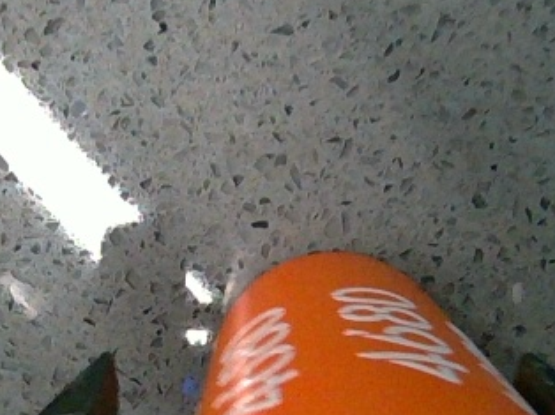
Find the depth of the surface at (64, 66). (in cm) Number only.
12.4
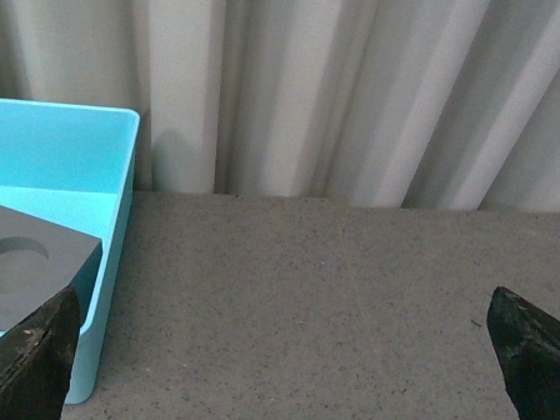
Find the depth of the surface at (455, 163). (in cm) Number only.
57.8
